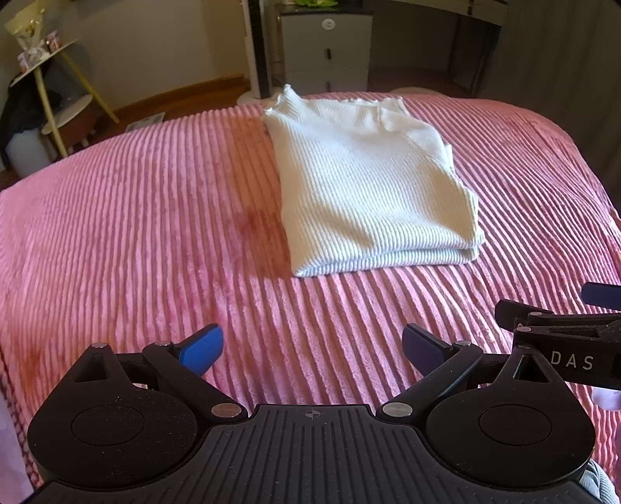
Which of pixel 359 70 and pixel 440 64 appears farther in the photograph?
pixel 440 64

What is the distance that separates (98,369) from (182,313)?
139 mm

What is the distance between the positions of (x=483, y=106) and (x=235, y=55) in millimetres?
1470

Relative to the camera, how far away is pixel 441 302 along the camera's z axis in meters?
0.217

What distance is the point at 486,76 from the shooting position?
117.9cm

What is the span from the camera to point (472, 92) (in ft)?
4.474

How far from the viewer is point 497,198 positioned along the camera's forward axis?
0.983 feet

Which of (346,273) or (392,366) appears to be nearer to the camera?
(392,366)

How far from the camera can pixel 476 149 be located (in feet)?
1.144

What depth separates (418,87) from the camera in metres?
1.463

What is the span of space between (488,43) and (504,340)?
1686 millimetres

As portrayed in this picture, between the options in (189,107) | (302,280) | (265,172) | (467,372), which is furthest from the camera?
(189,107)

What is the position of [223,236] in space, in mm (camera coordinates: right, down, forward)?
(-80, -19, 250)

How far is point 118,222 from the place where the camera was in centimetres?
26.4

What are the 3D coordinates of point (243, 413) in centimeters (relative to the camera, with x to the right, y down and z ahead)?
(-1.7, 3.9, 6.3)

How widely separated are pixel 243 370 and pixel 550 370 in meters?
0.184

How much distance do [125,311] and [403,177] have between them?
0.270 metres

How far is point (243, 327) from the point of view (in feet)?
0.684

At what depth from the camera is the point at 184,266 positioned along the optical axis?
0.232 metres

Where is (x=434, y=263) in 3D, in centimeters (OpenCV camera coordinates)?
(10.5, 0.5, 23.8)

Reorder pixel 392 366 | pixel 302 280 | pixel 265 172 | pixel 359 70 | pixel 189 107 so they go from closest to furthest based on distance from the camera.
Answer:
pixel 392 366
pixel 302 280
pixel 265 172
pixel 359 70
pixel 189 107

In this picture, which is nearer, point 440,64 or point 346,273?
point 346,273

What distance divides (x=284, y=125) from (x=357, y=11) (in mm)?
1116
